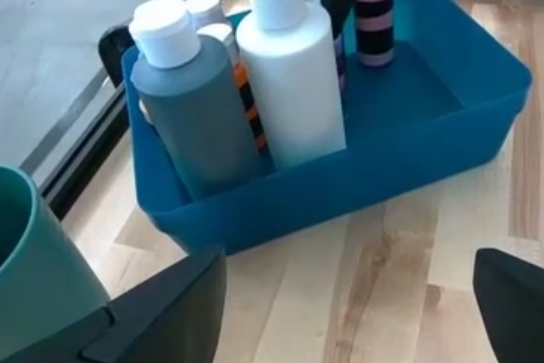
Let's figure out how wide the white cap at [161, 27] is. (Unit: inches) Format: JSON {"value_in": 1.0}
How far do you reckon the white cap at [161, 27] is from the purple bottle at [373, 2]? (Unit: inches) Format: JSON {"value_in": 8.5}
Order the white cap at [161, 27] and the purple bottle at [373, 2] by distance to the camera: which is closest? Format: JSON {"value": "white cap"}
